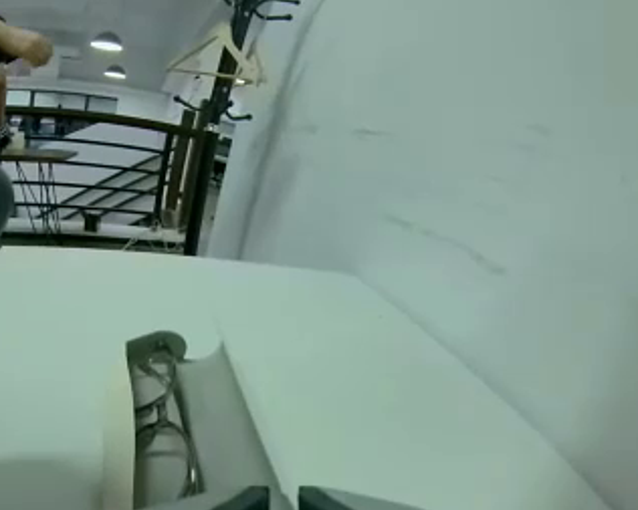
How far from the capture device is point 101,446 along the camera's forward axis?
5.14 inches

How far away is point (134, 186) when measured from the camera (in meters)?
3.00

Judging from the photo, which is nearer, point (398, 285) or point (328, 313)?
point (328, 313)

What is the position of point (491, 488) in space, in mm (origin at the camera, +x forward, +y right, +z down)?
(204, 163, 196)

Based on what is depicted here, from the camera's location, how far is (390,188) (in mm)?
635

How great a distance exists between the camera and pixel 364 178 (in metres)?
0.71

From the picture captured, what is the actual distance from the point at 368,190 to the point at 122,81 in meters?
6.09

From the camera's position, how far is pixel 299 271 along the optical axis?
0.57 metres

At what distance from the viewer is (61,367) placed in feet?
0.57

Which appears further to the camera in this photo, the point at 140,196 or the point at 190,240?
the point at 140,196

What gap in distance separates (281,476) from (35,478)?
15.2cm

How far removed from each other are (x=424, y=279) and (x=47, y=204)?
3197 mm

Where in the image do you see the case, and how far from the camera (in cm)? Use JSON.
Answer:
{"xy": [166, 416], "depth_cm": 15.6}

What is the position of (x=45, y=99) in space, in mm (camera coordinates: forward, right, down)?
(3871, -4356, -2906)

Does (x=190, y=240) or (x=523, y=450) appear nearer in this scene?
(x=523, y=450)

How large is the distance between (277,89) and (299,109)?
0.28m

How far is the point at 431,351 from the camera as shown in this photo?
1.397 feet

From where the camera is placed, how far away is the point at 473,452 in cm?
24.3
